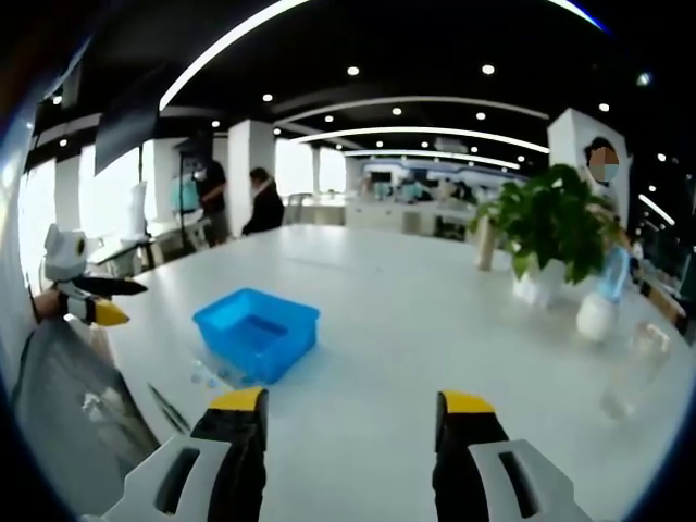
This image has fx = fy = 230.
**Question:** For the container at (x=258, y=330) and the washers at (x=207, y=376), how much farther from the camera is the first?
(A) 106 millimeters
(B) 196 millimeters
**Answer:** A

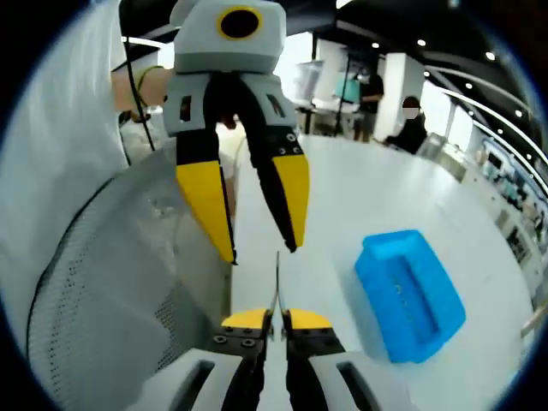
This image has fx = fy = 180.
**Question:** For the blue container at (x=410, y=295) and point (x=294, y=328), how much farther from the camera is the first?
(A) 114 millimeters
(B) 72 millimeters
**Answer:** A

